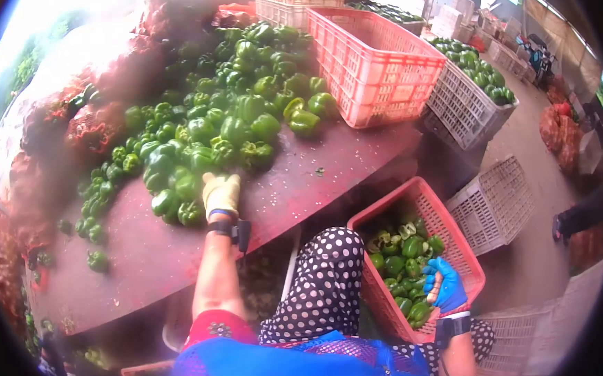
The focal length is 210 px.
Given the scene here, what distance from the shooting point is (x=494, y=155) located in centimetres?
110.9

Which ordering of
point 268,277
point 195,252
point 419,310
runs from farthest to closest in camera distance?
point 268,277 > point 419,310 > point 195,252

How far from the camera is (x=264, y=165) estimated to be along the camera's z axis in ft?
2.01

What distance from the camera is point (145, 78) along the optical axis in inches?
25.09

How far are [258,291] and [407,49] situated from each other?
1099 millimetres

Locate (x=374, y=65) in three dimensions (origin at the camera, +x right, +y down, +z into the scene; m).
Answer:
(0.192, -0.314, 0.461)

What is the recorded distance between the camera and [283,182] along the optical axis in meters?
0.60

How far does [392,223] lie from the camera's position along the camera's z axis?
73.9 cm

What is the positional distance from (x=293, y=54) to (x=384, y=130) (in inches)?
17.24

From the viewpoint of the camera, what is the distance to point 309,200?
0.57 m

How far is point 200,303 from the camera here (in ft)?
0.92

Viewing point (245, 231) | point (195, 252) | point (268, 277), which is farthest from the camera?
point (268, 277)

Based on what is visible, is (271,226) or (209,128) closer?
(271,226)

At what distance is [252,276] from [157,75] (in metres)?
0.94

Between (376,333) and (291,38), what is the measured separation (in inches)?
48.03

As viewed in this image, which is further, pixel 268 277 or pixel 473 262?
pixel 268 277

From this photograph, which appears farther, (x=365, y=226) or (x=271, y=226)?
(x=365, y=226)

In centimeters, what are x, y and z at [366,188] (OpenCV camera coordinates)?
(28.7, 0.4, 91.4)

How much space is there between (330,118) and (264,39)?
406 millimetres

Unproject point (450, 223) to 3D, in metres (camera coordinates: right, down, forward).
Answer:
(0.523, 0.136, 0.609)

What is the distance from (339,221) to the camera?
831 mm

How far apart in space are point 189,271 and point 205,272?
212mm

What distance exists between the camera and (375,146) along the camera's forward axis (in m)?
0.65
